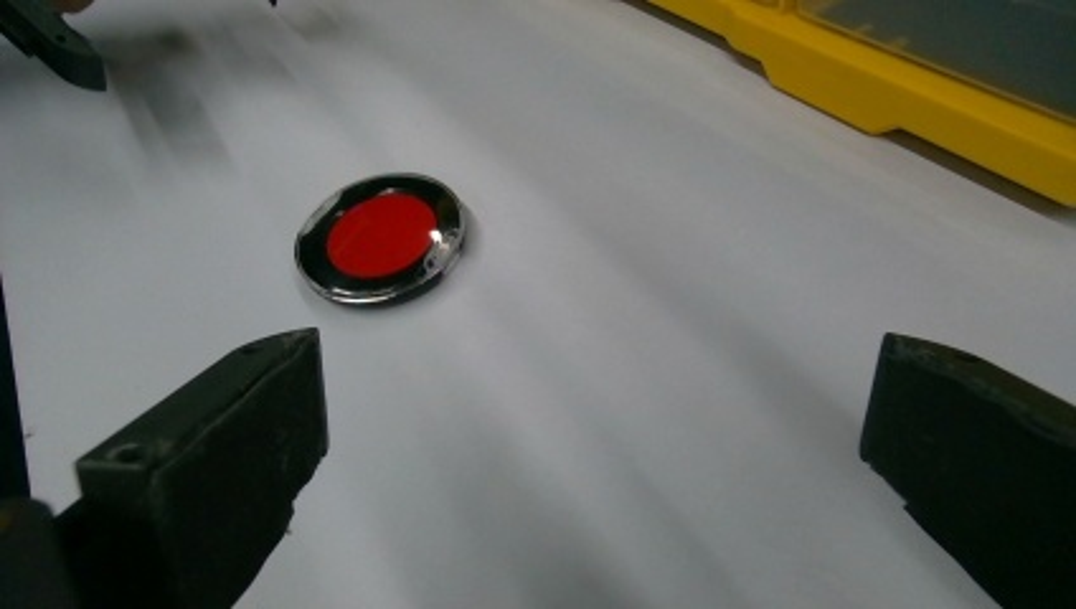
the disc at (381,237) real width (mm) ... 61
distance from camera to the disc at (381,237) (mm) ... 198
